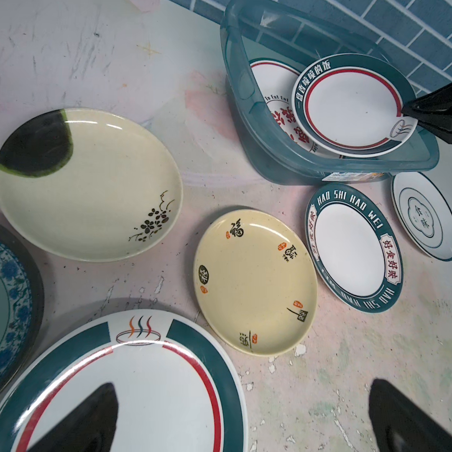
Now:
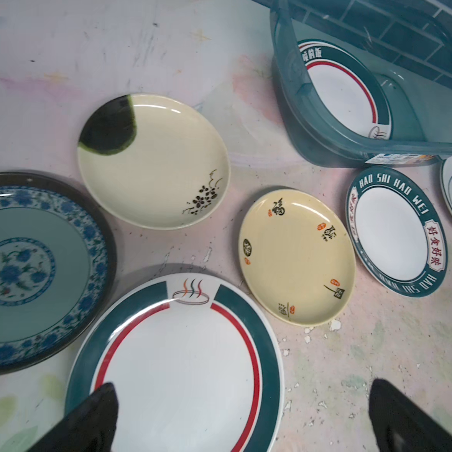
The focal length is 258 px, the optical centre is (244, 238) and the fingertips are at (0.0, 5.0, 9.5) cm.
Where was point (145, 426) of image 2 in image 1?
out of view
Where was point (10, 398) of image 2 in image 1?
out of view
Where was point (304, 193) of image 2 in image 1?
[263, 213]
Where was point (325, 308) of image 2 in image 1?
[289, 333]
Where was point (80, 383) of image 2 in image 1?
out of view
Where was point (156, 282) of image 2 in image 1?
[95, 324]
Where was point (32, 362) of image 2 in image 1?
out of view
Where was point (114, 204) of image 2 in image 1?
[41, 234]
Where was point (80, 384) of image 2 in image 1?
out of view
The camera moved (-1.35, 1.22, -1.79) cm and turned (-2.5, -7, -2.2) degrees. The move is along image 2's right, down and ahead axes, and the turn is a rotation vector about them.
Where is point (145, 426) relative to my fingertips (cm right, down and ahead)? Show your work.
In image 1: out of view, so can't triangulate
Depth ≈ 21.6 cm
Right of the camera ≈ -8.3 cm
Down from the camera ≈ 14.7 cm
From the fingertips = (right, down, depth) − fingertips = (-8.3, 14.7, 21.6) − (0.0, 5.0, 9.5) = (-8.3, 9.7, 12.1) cm
Between the fingers? no
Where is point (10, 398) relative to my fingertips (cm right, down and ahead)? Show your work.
In image 1: out of view, so can't triangulate
Depth ≈ 19.2 cm
Right of the camera ≈ -17.5 cm
Down from the camera ≈ 11.2 cm
From the fingertips = (right, down, depth) − fingertips = (-17.5, 11.2, 19.2) − (0.0, 5.0, 9.5) = (-17.5, 6.2, 9.7) cm
Between the fingers? no
